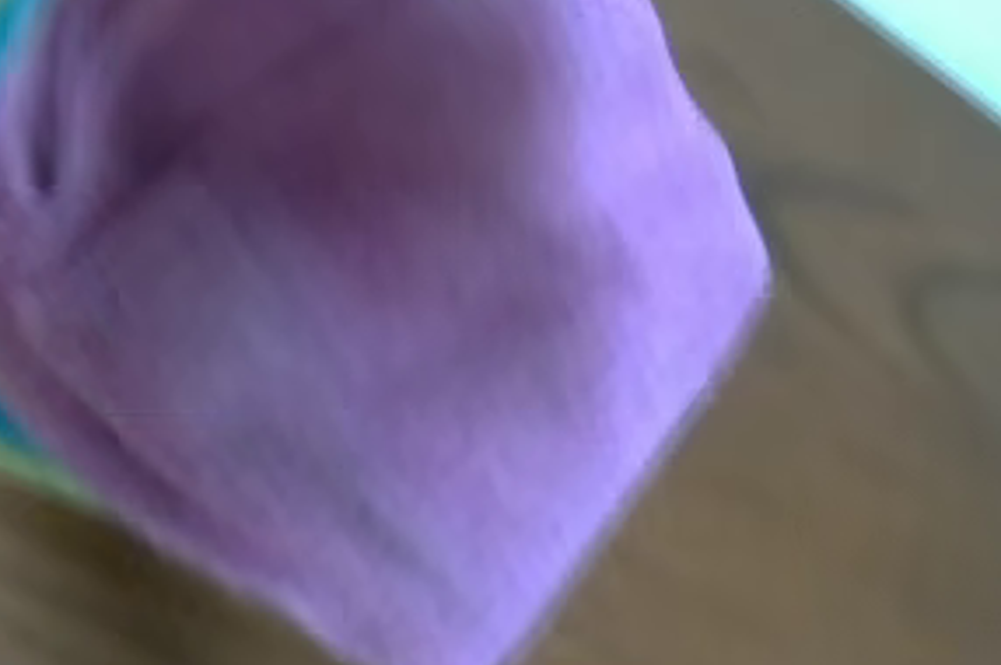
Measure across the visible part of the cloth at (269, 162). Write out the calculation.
Physical span ≈ 15.4 cm
Edges: (49, 6), (662, 443)
Apparent span = √((662 − 49)² + (443 − 6)²) = 753 px
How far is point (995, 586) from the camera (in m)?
0.462
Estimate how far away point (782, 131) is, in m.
0.435
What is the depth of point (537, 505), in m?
0.238
